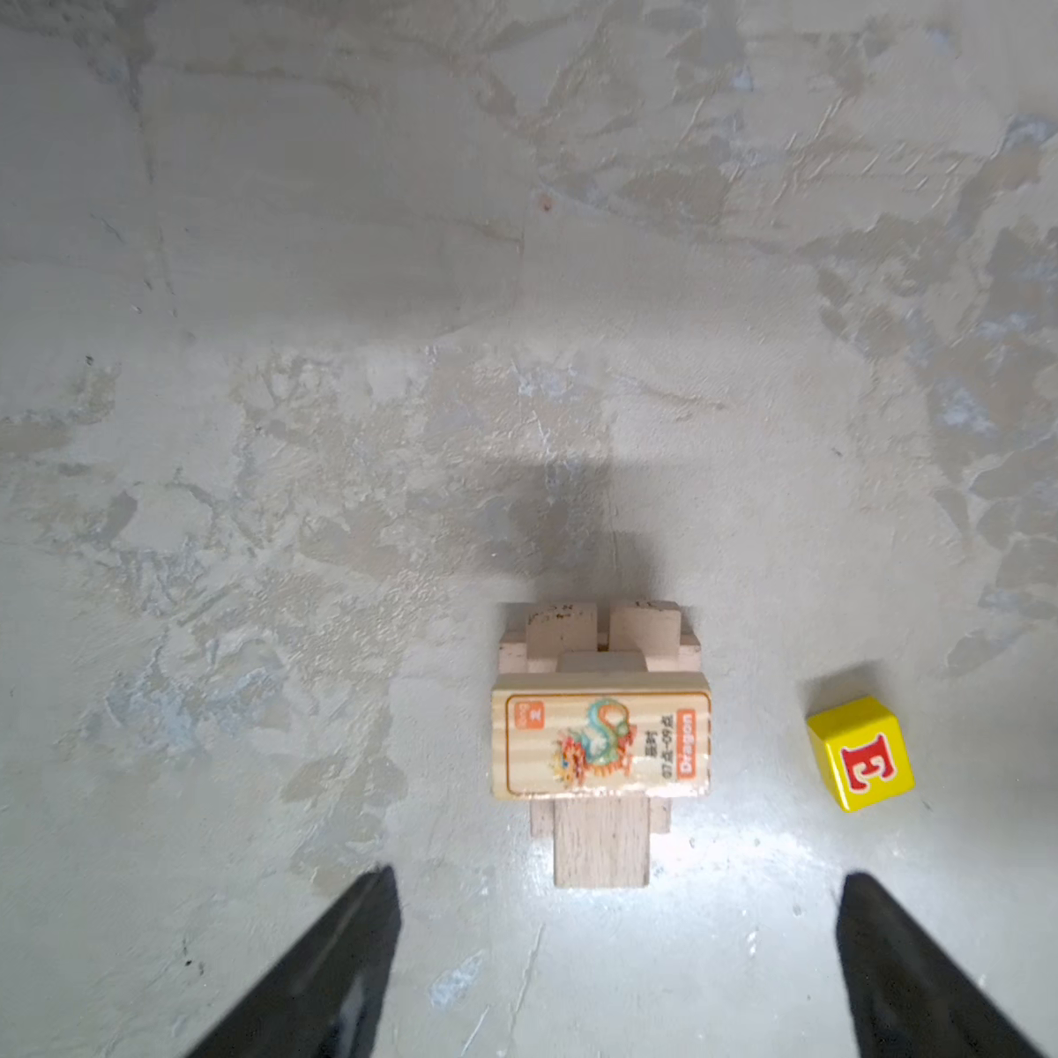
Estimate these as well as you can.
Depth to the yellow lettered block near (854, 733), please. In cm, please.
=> 21.8 centimetres
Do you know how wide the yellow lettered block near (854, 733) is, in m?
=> 0.032 metres
